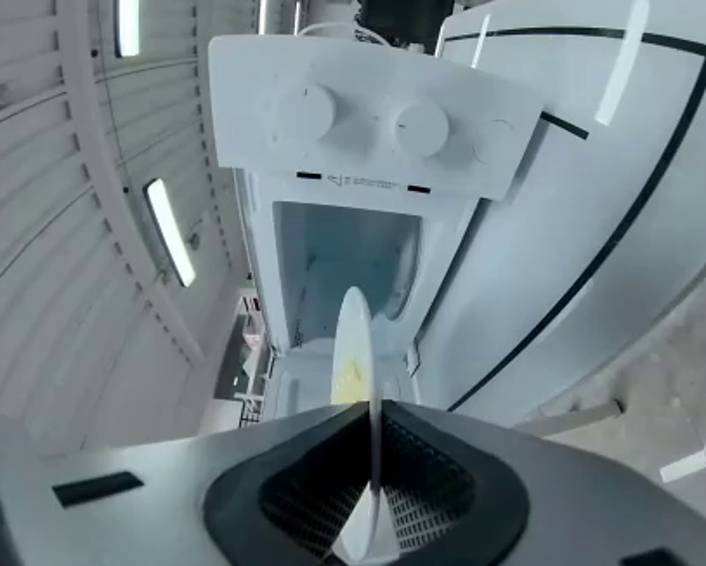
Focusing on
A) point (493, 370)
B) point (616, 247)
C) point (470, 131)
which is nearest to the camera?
point (616, 247)

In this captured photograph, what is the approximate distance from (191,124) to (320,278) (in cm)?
357.6

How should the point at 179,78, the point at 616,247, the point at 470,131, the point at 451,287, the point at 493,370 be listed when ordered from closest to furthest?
the point at 616,247
the point at 470,131
the point at 493,370
the point at 451,287
the point at 179,78

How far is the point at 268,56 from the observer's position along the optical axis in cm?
12.8

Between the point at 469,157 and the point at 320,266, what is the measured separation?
1.503 ft

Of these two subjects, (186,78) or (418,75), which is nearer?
(418,75)

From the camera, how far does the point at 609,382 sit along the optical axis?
0.115 m

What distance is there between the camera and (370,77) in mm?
138

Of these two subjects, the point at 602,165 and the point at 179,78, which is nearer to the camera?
the point at 602,165

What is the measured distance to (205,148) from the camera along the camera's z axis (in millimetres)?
3254

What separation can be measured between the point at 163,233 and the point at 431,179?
2.729 meters

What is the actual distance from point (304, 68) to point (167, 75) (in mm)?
3439

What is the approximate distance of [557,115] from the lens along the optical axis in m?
0.136

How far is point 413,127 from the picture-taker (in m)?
0.157

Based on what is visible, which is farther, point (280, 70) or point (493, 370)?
point (493, 370)

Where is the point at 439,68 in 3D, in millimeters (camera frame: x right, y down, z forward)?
(52, -136, 132)

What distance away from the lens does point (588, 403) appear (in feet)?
0.442

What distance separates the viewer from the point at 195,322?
11.199 feet

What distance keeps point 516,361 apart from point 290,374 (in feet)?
1.108

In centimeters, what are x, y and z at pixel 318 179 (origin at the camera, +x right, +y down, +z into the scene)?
(-3.2, -9.2, 22.5)

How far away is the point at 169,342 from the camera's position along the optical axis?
2.958 meters

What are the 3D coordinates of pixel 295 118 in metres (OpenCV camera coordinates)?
(-0.040, -0.109, 0.157)
